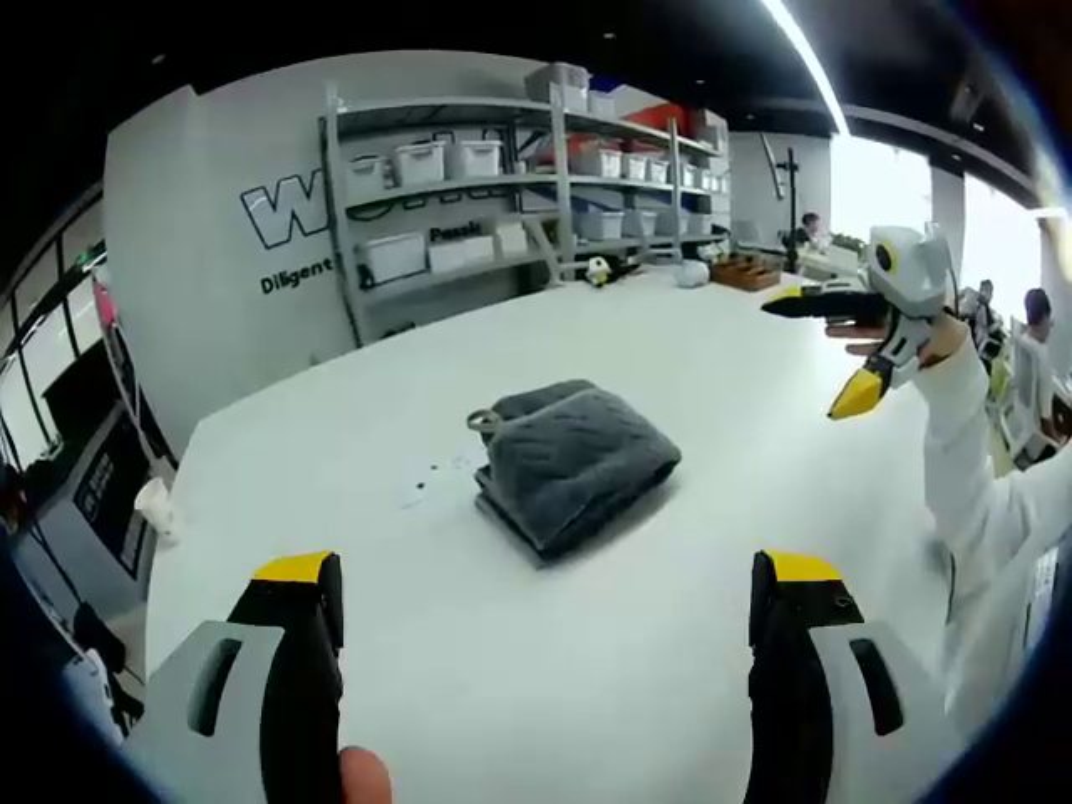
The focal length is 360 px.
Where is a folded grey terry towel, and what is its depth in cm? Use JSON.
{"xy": [573, 461], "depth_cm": 30.3}
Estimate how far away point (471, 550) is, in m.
0.31
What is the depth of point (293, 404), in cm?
60.8
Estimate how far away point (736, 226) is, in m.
4.09
